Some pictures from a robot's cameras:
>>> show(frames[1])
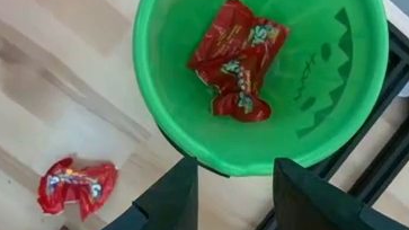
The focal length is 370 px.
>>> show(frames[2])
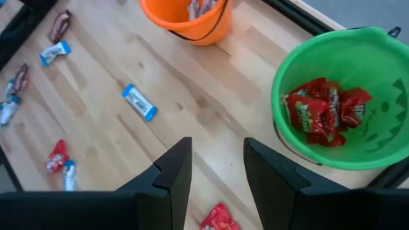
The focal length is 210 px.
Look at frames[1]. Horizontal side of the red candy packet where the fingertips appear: right
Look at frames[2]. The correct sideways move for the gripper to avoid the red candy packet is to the left.
